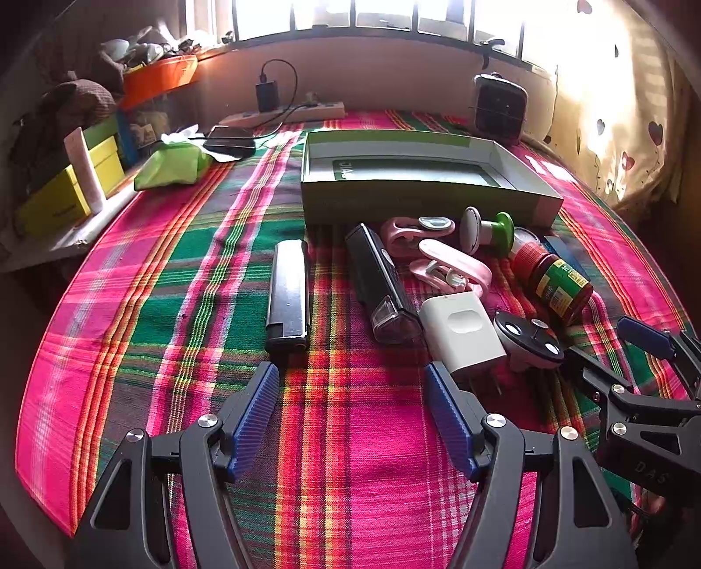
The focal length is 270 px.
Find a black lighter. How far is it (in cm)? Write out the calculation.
Pixel: (287, 298)
Opposite edges: (269, 295), (308, 296)
Size in pixels = √((308 − 269)² + (296 − 295)²) = 39 px
Actual size ≈ 2.2 cm
Distance = focal length × actual size ÷ size in pixels = 270 × 2.2 ÷ 39 = 15.2 cm
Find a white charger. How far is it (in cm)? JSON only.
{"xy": [465, 333], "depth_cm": 11.6}
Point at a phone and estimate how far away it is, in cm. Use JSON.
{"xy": [230, 140], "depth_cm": 30.6}
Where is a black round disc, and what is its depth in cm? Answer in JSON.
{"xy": [528, 339], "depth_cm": 11.1}
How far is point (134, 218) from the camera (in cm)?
23.2
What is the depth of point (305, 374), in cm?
12.4
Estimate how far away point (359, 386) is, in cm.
12.1
